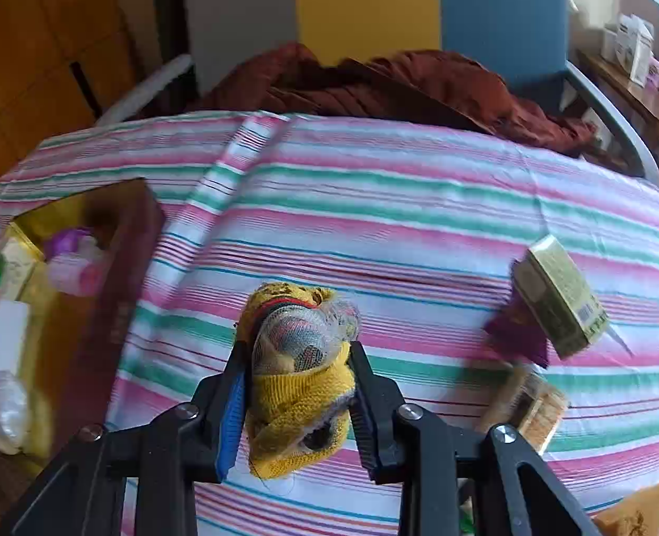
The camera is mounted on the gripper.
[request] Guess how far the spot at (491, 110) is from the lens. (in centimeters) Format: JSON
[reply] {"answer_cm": 40.9}
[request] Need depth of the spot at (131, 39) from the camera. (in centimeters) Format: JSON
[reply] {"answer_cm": 96.9}
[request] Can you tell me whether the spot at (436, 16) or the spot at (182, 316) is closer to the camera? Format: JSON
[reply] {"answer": "spot at (182, 316)"}
